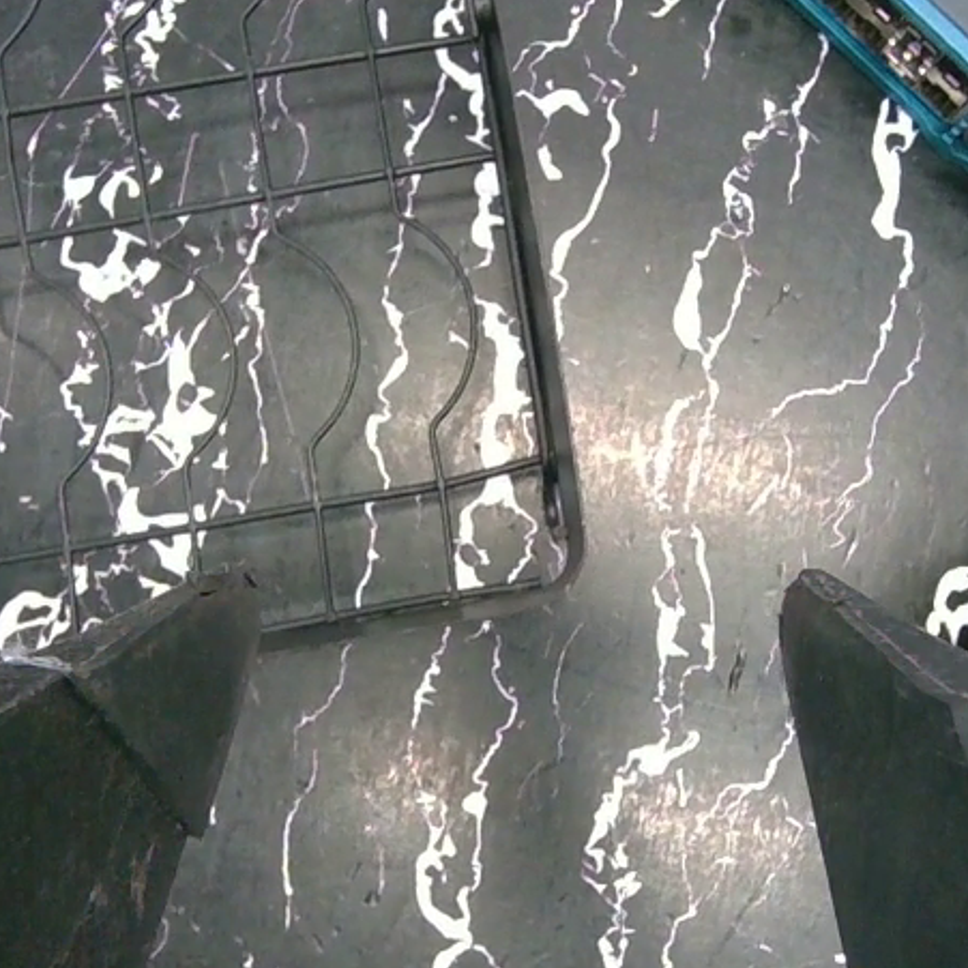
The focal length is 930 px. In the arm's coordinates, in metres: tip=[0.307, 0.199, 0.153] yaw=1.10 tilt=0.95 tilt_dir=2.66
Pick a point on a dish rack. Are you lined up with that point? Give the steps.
Dish rack: pixel (101, 316)
Where the gripper would land if it went straight down: (528, 568)
Offset right in the image ≈ -0.131 m
Offset up in the image ≈ 0.079 m
Image right, in the arm's axes = (cos(yaw), sin(yaw)) = (cos(1.10), sin(1.10)) = (0.454, 0.891)
Image up, in the arm's axes = (-sin(yaw), cos(yaw)) = (-0.891, 0.454)
Move = offset right × image right + offset up × image up = -0.131 × (0.454, 0.891) + 0.079 × (-0.891, 0.454) = (-0.130, -0.081) m
Goal = tip + move = (0.307, 0.199) + (-0.130, -0.081) = (0.177, 0.118) m
Length of the move = √((-0.130)² + (-0.081)²) = 0.153 m
Lined up (within 0.02 m)? 0.153 ≥ 0.02, so no
